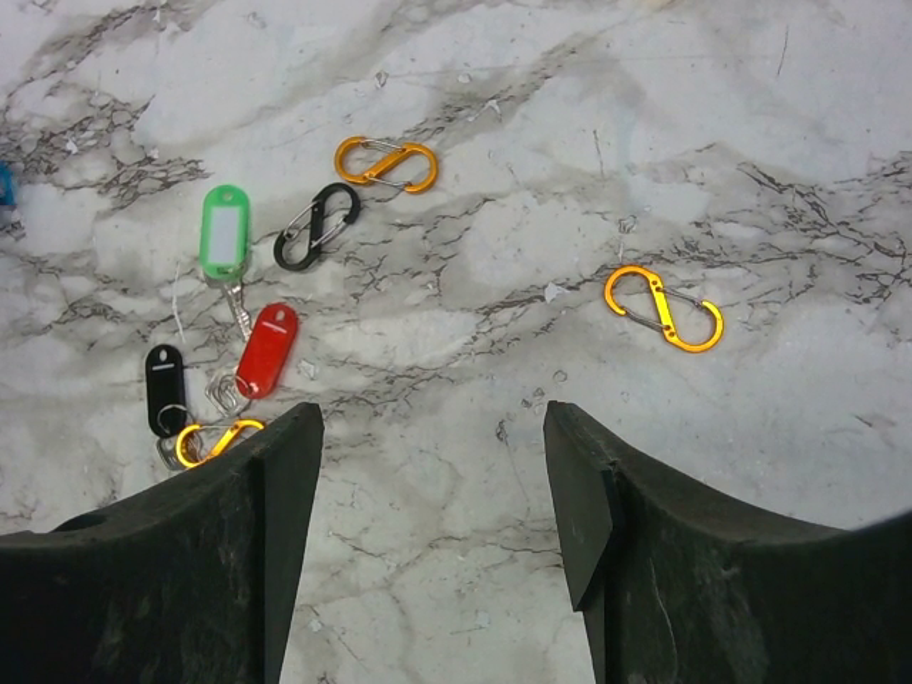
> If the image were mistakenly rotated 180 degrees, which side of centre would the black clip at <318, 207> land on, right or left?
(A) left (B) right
B
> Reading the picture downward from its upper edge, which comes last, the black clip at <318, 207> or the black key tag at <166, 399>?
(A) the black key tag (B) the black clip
A
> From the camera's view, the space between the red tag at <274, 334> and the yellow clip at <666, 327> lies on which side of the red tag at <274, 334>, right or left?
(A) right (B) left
A
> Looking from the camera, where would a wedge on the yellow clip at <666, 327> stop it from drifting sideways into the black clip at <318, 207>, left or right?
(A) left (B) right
A
